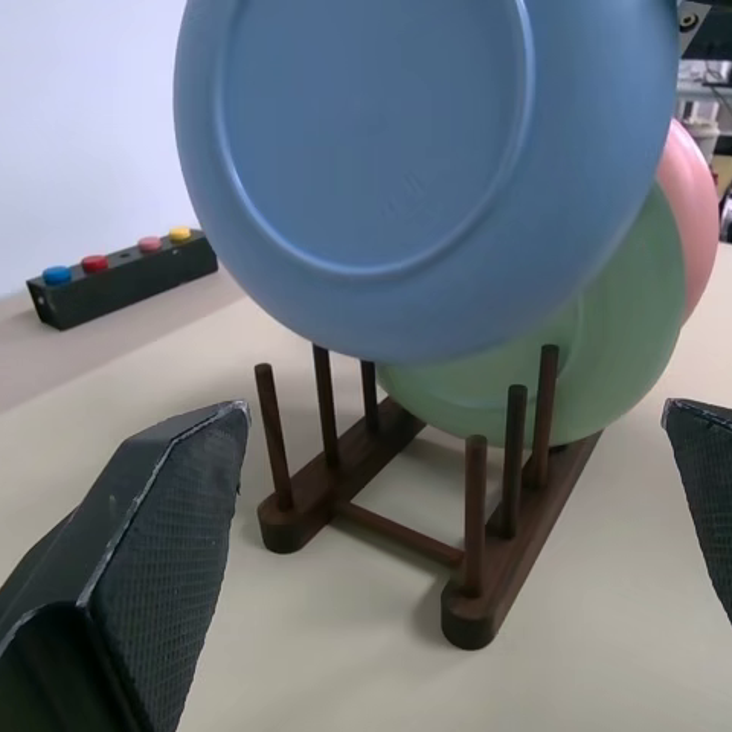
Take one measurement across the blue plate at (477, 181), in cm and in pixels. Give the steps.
Actual size ≈ 17.6 cm
Endpoints: (186, 181), (650, 181)
Apparent size = 650 - 186 = 464 px
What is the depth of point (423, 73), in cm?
18.8
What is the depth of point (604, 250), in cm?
19.6
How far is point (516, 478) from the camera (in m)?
0.260
